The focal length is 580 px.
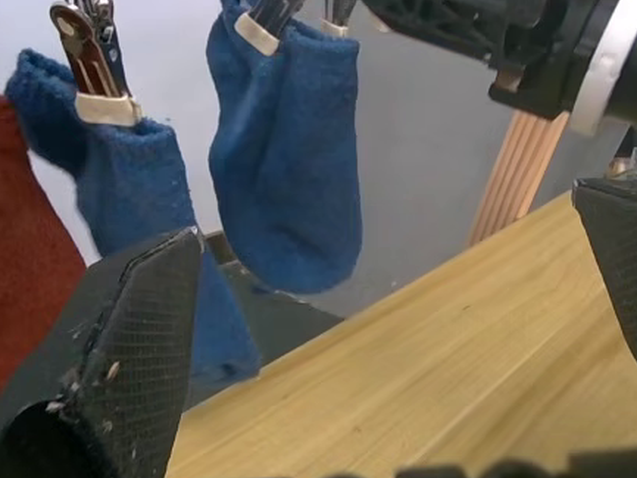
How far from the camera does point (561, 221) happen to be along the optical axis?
544 millimetres

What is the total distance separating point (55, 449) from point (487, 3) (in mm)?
193

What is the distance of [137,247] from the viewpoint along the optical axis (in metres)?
0.09

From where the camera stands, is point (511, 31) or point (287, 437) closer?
point (511, 31)

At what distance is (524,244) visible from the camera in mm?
507

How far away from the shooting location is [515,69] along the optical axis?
8.15 inches

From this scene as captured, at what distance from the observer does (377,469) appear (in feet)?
1.06

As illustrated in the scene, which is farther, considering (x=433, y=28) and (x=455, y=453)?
(x=455, y=453)

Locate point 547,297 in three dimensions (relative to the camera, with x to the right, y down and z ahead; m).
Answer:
(0.184, 0.046, 0.457)

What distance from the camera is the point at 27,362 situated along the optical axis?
2.71 inches

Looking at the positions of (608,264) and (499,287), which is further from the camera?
(499,287)

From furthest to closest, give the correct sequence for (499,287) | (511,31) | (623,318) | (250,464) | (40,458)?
1. (499,287)
2. (250,464)
3. (511,31)
4. (623,318)
5. (40,458)

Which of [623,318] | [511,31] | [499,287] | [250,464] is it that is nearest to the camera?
[623,318]

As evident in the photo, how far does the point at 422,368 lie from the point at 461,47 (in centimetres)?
23.2

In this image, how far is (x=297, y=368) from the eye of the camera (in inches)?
14.53

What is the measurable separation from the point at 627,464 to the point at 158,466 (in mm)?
58

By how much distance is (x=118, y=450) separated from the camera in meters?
0.07

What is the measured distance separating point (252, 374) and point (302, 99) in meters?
0.17

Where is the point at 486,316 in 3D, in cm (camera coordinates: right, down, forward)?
(12.6, 5.7, 43.3)

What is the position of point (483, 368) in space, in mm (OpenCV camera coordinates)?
(112, 86, 393)

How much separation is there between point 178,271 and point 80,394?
36 millimetres

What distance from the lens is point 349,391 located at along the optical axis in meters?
0.36
